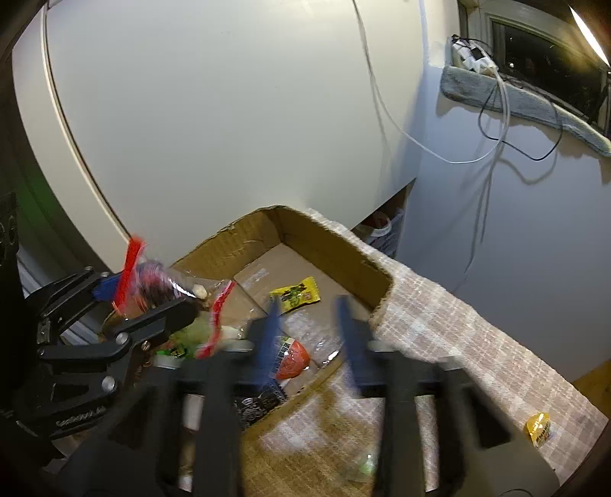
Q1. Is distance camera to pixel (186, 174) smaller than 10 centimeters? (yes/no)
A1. no

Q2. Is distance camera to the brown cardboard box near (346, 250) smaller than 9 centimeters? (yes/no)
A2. no

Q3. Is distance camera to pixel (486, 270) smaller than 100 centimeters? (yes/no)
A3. yes

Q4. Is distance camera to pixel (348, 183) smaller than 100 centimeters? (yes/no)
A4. yes

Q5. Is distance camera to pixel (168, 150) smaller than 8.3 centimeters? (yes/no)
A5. no

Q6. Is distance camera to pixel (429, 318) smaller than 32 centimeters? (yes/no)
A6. yes

